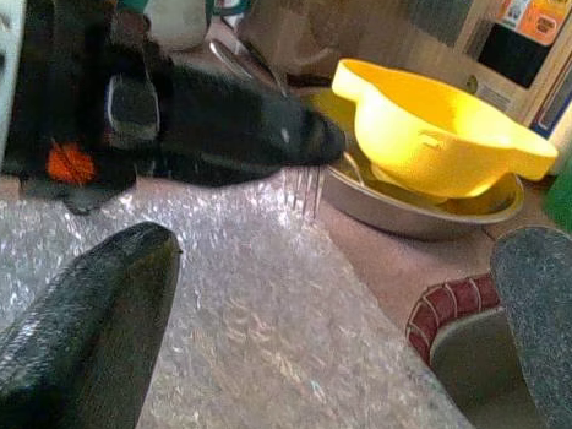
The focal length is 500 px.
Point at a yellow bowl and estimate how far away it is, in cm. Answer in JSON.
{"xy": [437, 142], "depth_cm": 26.9}
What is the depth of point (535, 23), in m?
0.359
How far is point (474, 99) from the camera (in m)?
0.346
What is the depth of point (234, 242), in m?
0.210
